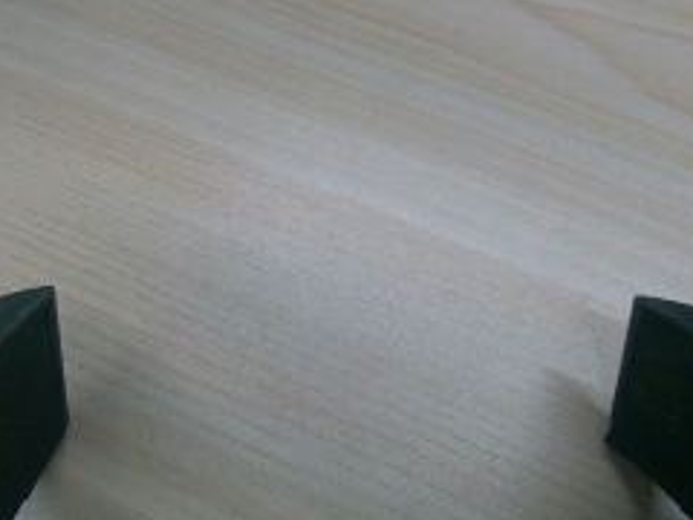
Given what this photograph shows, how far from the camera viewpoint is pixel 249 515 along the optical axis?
0.09 metres

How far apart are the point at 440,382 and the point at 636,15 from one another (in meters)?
0.10

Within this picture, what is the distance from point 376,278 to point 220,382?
33mm

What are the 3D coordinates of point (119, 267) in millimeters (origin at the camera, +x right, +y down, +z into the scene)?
(-40, 1, 108)

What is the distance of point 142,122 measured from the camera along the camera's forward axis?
0.406 ft

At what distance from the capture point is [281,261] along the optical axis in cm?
11.1

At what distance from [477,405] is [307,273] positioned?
0.04m

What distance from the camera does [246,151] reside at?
122mm

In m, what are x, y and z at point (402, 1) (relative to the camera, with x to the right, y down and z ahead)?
(0.012, -0.058, 0.145)

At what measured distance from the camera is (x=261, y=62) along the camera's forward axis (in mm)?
133

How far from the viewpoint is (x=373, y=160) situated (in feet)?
0.40

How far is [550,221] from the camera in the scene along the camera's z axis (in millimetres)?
119

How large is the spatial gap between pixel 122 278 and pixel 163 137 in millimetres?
32

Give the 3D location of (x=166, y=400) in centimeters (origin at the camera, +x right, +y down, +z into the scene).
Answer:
(-2.8, 2.2, 9.4)

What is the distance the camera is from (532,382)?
4.09 inches

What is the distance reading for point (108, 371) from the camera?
0.10m

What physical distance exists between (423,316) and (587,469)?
0.110 ft

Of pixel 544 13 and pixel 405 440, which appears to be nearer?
pixel 405 440

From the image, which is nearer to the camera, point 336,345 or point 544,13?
point 336,345
